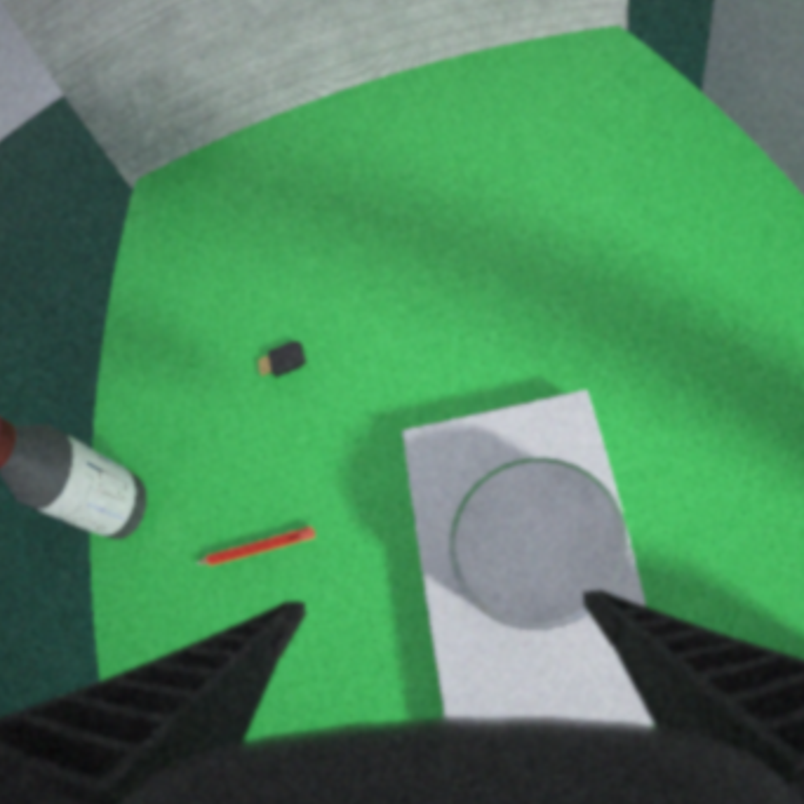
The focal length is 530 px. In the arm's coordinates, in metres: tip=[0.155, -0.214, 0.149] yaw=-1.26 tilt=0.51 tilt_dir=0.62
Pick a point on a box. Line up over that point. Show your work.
Box: pixel (478, 645)
Going straight down, the gripper lands at: (488, 623)
Error right in the picture ~ -0.006 m
Error up in the picture ~ -0.012 m
Picture right, in the arm's axes = (cos(yaw), sin(yaw)) = (cos(-1.26), sin(-1.26)) = (0.306, -0.952)
Picture up, in the arm's axes = (-sin(yaw), cos(yaw)) = (0.952, 0.306)
Move = error right * picture right + error up * picture up = -0.006 * (0.306, -0.952) + (-0.012) * (0.952, 0.306) = (-0.013, 0.002) m
Goal = tip + move = (0.155, -0.214) + (-0.013, 0.002) = (0.142, -0.212) m
Distance to move = sqrt((-0.013)**2 + 0.002**2) = 0.013 m
Lined up already (within 0.02 m)? 0.013 < 0.02, so yes
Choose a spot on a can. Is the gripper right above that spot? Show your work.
Can: pixel (537, 544)
Going straight down, the gripper lands at: (488, 623)
Error right in the picture ~ 0.027 m
Error up in the picture ~ 0.033 m
Picture right, in the arm's axes = (cos(yaw), sin(yaw)) = (cos(-1.26), sin(-1.26)) = (0.306, -0.952)
Picture up, in the arm's axes = (-sin(yaw), cos(yaw)) = (0.952, 0.306)
Move = error right * picture right + error up * picture up = 0.027 * (0.306, -0.952) + 0.033 * (0.952, 0.306) = (0.040, -0.016) m
Goal = tip + move = (0.155, -0.214) + (0.040, -0.016) = (0.195, -0.230) m
Distance to move = sqrt(0.040**2 + (-0.016)**2) = 0.043 m
Lined up (within 0.02 m)? 0.043 >= 0.02, so no
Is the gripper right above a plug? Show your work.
Plug: pixel (283, 360)
Going straight down, the gripper lands at: (488, 623)
Error right in the picture ~ -0.135 m
Error up in the picture ~ 0.182 m
Picture right, in the arm's axes = (cos(yaw), sin(yaw)) = (cos(-1.26), sin(-1.26)) = (0.306, -0.952)
Picture up, in the arm's axes = (-sin(yaw), cos(yaw)) = (0.952, 0.306)
Move = error right * picture right + error up * picture up = -0.135 * (0.306, -0.952) + 0.182 * (0.952, 0.306) = (0.132, 0.184) m
Goal = tip + move = (0.155, -0.214) + (0.132, 0.184) = (0.287, -0.030) m
Distance to move = sqrt(0.132**2 + 0.184**2) = 0.226 m
Lined up (within 0.02 m)? 0.226 >= 0.02, so no
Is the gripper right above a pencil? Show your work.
Pencil: pixel (259, 546)
Going straight down, the gripper lands at: (488, 623)
Error right in the picture ~ -0.141 m
Error up in the picture ~ 0.049 m
Picture right, in the arm's axes = (cos(yaw), sin(yaw)) = (cos(-1.26), sin(-1.26)) = (0.306, -0.952)
Picture up, in the arm's axes = (-sin(yaw), cos(yaw)) = (0.952, 0.306)
Move = error right * picture right + error up * picture up = -0.141 * (0.306, -0.952) + 0.049 * (0.952, 0.306) = (0.004, 0.149) m
Goal = tip + move = (0.155, -0.214) + (0.004, 0.149) = (0.159, -0.065) m
Distance to move = sqrt(0.004**2 + 0.149**2) = 0.149 m
Lined up (within 0.02 m)? 0.149 >= 0.02, so no
